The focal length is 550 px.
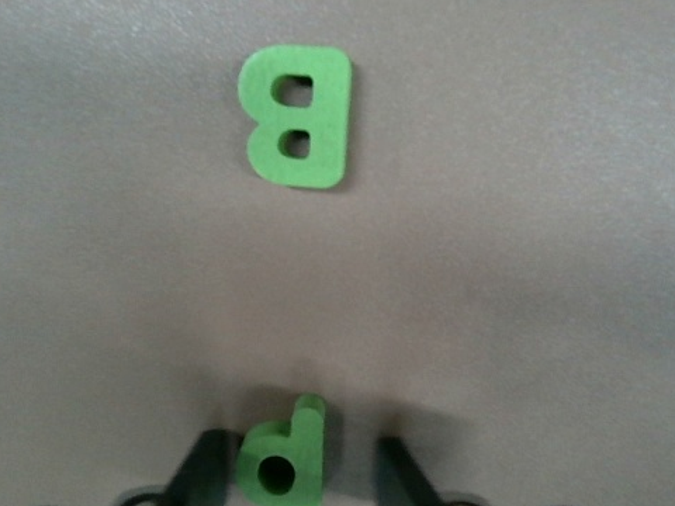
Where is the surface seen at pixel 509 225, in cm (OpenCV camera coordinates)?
(4.2, -0.7, 13.4)

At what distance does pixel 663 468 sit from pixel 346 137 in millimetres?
122

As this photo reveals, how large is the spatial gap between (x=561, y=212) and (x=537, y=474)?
0.237 ft

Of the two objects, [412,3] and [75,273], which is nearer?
[412,3]

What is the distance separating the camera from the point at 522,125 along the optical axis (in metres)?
0.129

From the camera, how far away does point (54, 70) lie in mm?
135

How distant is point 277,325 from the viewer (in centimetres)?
14.4

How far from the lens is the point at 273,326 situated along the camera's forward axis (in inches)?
5.67

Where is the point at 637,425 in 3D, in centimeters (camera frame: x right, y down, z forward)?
(7.9, 4.6, 14.1)

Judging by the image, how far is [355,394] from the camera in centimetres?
14.6

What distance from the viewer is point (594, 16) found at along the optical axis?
12.3 centimetres

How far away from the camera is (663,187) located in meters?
0.129

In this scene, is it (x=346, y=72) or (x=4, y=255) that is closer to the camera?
(x=346, y=72)

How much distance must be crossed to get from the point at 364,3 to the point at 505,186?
0.054 meters

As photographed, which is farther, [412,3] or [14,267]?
[14,267]

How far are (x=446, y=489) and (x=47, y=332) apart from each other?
0.393ft

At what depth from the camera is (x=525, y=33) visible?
0.124 meters

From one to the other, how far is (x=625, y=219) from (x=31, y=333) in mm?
159

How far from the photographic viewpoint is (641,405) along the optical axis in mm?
140

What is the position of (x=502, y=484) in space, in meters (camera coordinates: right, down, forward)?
(0.046, 0.064, 0.148)

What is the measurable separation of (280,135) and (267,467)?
3.58 inches
